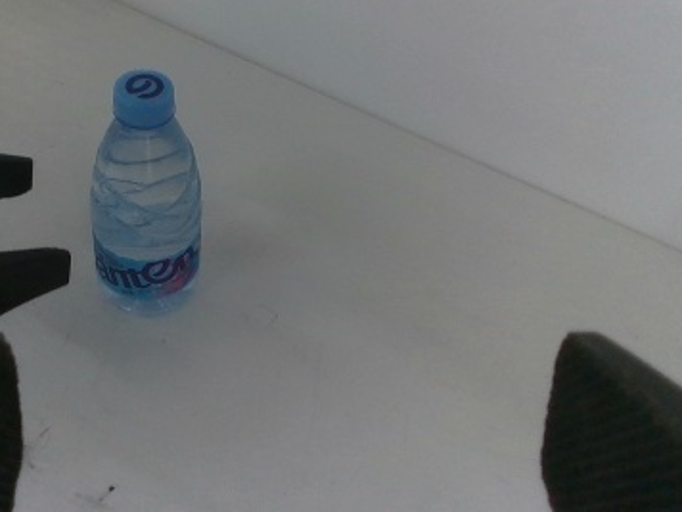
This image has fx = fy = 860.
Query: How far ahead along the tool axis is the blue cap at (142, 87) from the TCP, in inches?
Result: The blue cap at (142, 87): 13.1 inches.
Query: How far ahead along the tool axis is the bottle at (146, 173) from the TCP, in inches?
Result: The bottle at (146, 173): 13.1 inches.
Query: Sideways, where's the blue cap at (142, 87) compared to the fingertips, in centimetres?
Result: Maybe 5.6 centimetres to the left.
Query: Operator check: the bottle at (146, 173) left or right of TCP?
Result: Left, no doubt.
